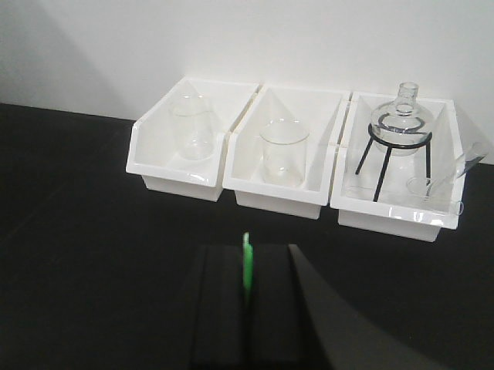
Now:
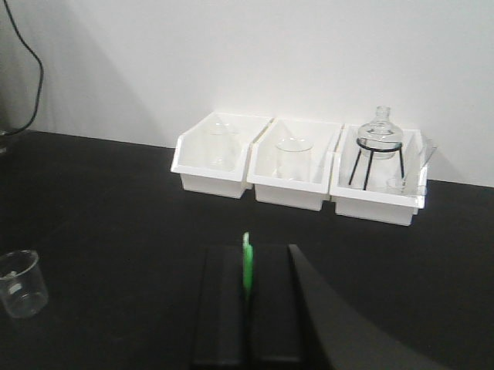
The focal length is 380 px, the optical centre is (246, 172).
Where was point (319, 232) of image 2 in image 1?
[317, 256]
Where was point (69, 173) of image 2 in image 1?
[10, 166]
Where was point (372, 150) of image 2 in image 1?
[389, 146]
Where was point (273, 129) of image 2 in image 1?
[258, 104]
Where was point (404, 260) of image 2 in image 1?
[428, 304]
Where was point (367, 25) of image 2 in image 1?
out of view
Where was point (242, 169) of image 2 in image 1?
[217, 169]
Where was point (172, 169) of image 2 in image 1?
[128, 169]
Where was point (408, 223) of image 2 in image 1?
[433, 240]
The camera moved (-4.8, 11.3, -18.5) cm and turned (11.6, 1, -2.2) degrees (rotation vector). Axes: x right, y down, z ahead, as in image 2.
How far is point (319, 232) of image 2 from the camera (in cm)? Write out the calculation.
Same point in image 1: (317, 256)
Lens distortion: small
With the camera's turn undone = (317, 256) rotated by (-11.6, -1, 2.2) degrees = (310, 344)
Parallax in y = 344 - 232 = 112 px
Pixels from centre = 344 - 172 = 172 px
Depth = (focal length * move down - pixels from centre * move ahead) / parallax = (380 * 11.3 - 172 * (-18.5)) / 112 = (4294 - (-3182)) / 112 = 7476 / 112 = 66.8 cm
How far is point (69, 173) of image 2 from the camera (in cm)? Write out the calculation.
Same point in image 1: (10, 166)
Lens distortion: small
With the camera's turn undone = (10, 166) rotated by (-11.6, -1, 2.2) degrees = (-4, 235)
Parallax in x = -4 - 69 = -73 px
Pixels from centre = -4 - 246 = -250 px
Depth = (focal length * move right - pixels from centre * move ahead) / parallax = (380 * (-4.8) - (-250) * (-18.5)) / (-73) = (-1824 - 4625) / (-73) = -6449 / (-73) = 88.3 cm
